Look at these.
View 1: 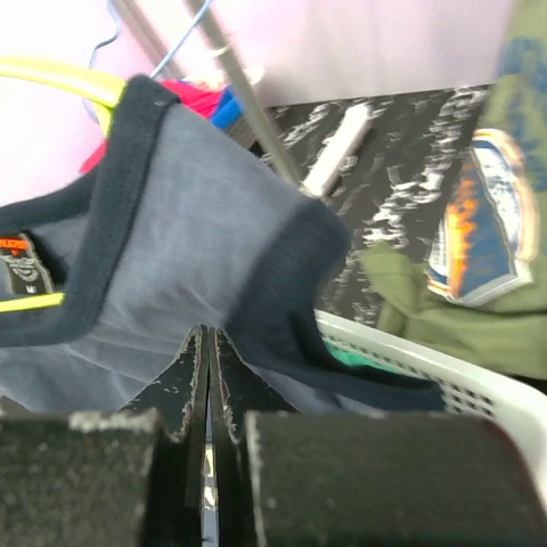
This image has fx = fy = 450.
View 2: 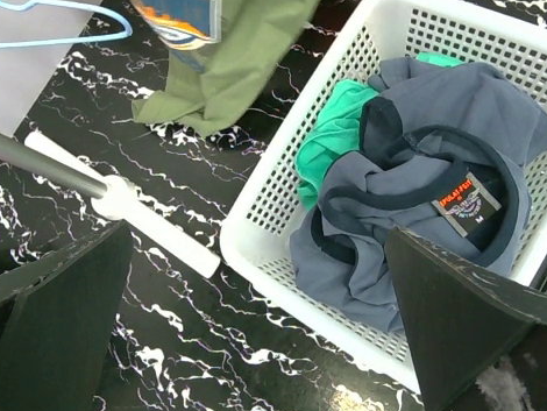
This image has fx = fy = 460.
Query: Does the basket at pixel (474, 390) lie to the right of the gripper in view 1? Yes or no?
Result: yes
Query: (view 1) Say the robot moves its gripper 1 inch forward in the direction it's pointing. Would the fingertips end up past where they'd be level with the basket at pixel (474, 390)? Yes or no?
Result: no
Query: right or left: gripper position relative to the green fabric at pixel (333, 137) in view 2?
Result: left
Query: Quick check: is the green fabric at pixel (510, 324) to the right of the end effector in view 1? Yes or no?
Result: yes
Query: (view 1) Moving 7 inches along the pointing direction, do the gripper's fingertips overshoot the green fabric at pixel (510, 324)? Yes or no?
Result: yes
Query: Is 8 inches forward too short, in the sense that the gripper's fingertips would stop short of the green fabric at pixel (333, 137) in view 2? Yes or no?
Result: yes
